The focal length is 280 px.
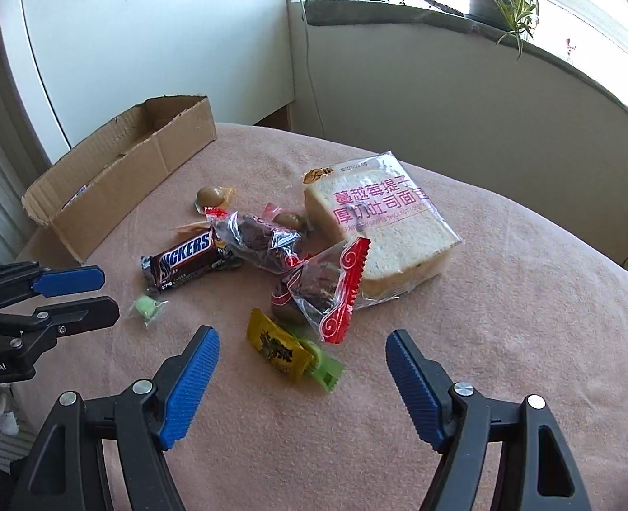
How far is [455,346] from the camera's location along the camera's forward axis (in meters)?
0.160

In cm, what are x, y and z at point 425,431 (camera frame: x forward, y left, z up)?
(6.7, -3.5, -5.3)

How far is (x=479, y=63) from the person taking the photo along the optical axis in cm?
41.6

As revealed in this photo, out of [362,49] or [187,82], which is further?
[362,49]

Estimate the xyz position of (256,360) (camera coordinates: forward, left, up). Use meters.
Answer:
(0.160, 0.035, -0.065)

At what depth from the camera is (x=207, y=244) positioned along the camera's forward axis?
196 millimetres

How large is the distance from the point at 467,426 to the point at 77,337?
0.258 m

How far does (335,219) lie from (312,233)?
4.0 centimetres

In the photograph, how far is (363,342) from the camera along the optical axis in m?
0.169

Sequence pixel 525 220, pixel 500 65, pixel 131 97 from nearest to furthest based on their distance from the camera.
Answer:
pixel 525 220, pixel 131 97, pixel 500 65

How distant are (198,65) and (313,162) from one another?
0.378 metres

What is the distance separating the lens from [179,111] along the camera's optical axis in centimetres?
33.9

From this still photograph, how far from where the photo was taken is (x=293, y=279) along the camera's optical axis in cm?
14.3

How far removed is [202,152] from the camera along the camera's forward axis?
0.324 m

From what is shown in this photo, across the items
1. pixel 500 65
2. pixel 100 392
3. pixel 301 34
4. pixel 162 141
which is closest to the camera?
pixel 100 392

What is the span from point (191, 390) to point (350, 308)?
8.1 cm

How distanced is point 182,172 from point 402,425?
1.089 feet

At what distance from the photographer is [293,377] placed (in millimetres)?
147

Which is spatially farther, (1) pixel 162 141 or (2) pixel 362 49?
(2) pixel 362 49

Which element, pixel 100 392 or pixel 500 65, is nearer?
pixel 100 392

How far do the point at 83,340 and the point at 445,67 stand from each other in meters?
0.753

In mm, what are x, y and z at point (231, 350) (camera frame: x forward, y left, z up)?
(165, 52, -60)

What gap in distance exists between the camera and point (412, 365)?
0.087 m
